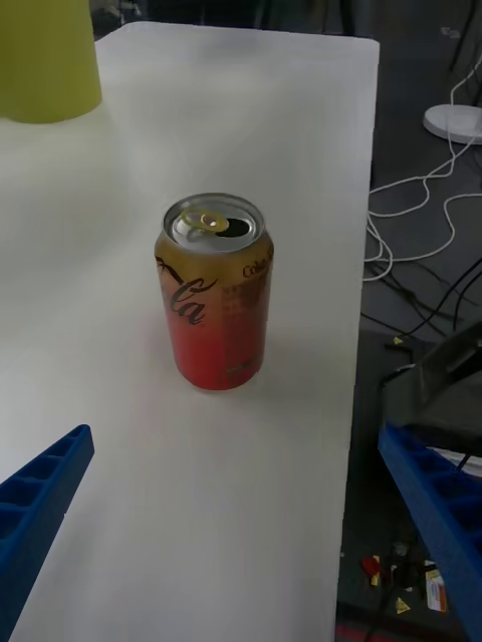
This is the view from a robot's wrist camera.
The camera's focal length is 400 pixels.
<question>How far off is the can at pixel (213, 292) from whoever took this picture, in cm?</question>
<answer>20.2</answer>
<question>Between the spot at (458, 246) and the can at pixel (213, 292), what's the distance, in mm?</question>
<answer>1696</answer>
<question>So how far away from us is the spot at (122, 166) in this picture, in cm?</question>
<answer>49.6</answer>
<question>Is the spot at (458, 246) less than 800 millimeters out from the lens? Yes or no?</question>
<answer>No</answer>
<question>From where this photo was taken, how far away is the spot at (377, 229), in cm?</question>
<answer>169.3</answer>
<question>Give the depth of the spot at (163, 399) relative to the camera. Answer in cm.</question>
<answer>27.9</answer>
